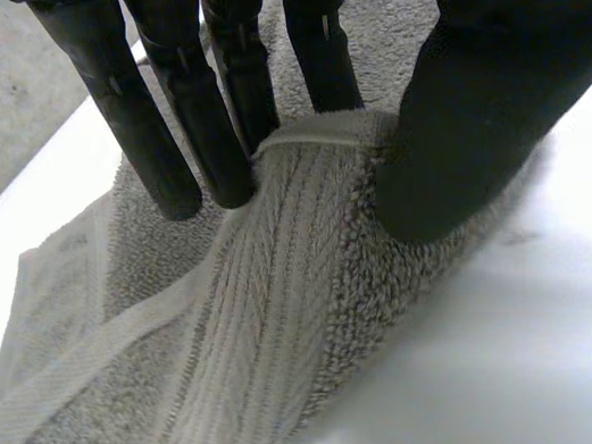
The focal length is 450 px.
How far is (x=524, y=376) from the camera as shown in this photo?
18.4cm

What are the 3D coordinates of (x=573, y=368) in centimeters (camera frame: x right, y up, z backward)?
(11.4, -6.0, -17.9)

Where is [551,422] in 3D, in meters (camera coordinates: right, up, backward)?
(0.100, -0.078, -0.170)

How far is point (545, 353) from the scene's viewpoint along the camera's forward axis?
18.6cm

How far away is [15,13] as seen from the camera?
2.138 feet

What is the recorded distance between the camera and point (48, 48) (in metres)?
0.683

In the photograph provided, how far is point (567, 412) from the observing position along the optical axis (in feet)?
0.558

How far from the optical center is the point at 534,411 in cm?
17.5

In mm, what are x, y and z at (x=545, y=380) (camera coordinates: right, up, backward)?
(103, -66, -180)

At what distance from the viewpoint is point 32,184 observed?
22.40 inches

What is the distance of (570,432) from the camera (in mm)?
166

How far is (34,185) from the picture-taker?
1.846ft
